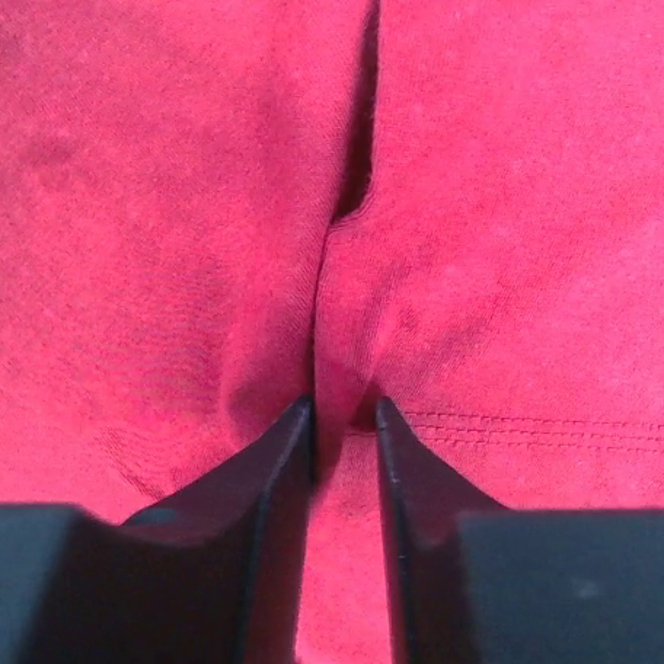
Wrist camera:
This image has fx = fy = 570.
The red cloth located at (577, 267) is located 7cm from the end effector's fingertips.
